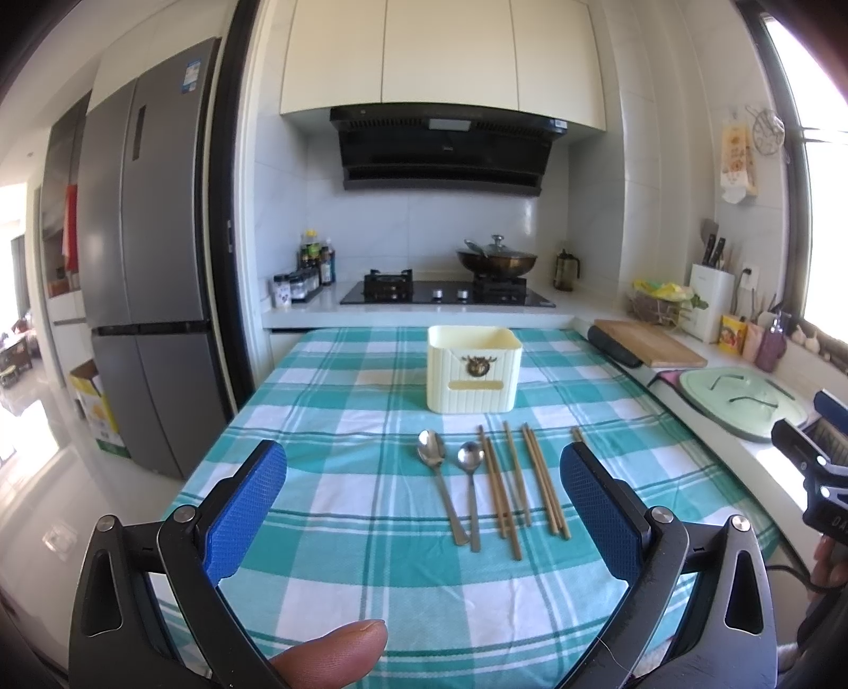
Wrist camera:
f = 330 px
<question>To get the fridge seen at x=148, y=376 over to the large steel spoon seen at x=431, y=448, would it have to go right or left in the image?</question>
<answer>right</answer>
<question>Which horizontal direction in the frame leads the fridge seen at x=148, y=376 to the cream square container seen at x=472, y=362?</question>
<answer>right</answer>
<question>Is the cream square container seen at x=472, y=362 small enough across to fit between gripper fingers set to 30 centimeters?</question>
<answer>yep</answer>
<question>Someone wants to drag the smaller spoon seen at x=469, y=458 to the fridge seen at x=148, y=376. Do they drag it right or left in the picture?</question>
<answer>left</answer>
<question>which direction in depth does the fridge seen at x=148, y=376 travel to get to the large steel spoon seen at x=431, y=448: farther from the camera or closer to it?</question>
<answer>closer</answer>
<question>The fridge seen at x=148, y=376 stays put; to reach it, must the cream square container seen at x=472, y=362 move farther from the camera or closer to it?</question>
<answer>farther</answer>
